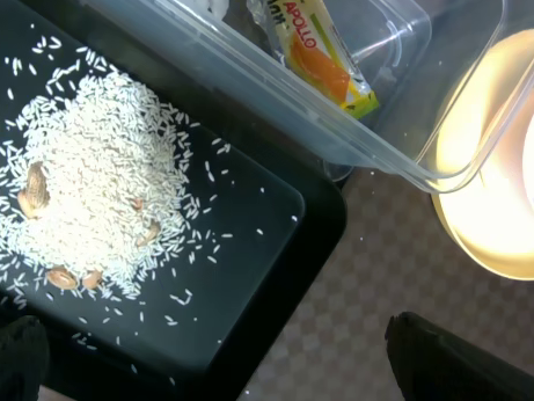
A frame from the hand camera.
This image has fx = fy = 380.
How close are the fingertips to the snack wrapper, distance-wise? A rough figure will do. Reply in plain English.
It measures 206 millimeters.
